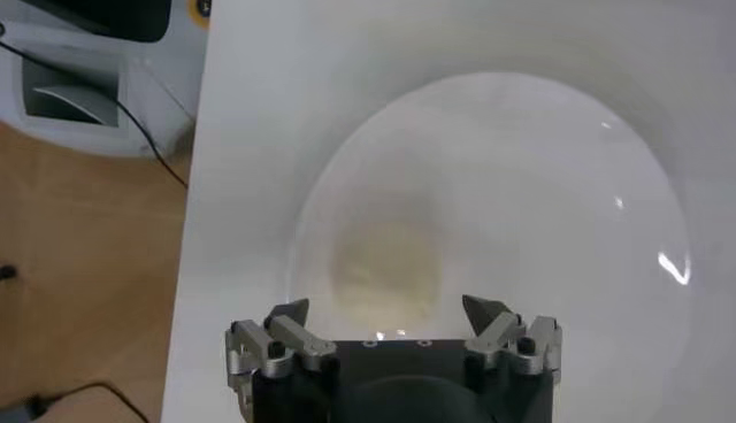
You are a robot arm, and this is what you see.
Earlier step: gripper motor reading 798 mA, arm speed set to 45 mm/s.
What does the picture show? An open robot gripper is over a white plate with a blurry, pale yellowish round patch on it, on a white table.
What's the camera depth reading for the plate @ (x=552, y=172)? 30.0cm
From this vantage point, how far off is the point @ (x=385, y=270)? 28.8cm
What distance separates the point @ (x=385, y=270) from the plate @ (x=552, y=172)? 15.3cm
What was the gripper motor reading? The gripper motor reading was 798 mA.
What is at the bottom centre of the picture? A robot gripper
